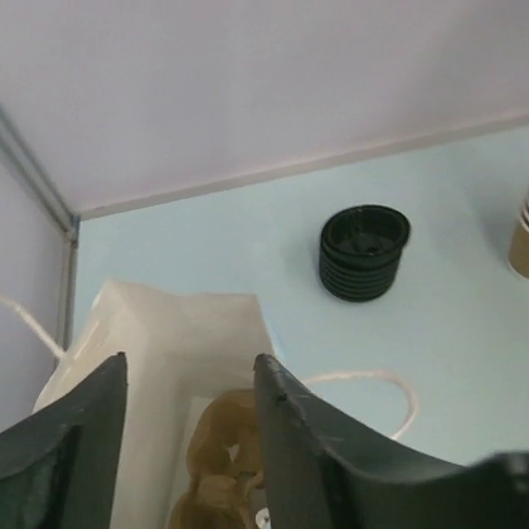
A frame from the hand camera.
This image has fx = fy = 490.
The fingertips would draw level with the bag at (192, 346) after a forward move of 14.3 centimetres.
